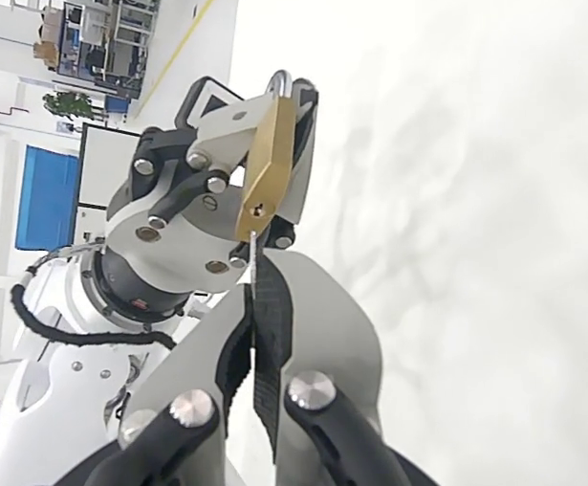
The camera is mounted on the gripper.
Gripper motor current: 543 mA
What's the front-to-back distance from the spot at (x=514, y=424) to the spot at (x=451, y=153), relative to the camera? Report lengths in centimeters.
5.2 centimetres, approximately.
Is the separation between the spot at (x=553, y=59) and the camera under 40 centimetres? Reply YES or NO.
YES
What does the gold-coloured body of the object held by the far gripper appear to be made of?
Metal, probably brass
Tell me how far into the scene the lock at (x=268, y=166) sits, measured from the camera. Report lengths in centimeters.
I'd estimate 15.7 centimetres.
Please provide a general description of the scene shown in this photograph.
Two robotic grippers face each other above a plain white surface, one holding a brass-coloured padlock and the other holding a thin key close to its keyhole. A white robot arm with a black cable is visible on the left. The background shows an indoor workspace with shelving, a green plant and a yellow line on the floor.
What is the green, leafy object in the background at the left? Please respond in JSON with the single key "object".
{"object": "plant"}
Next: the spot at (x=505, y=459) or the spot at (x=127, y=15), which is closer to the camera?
That's the spot at (x=505, y=459).
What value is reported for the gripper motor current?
The reported gripper motor current is 543 mA.
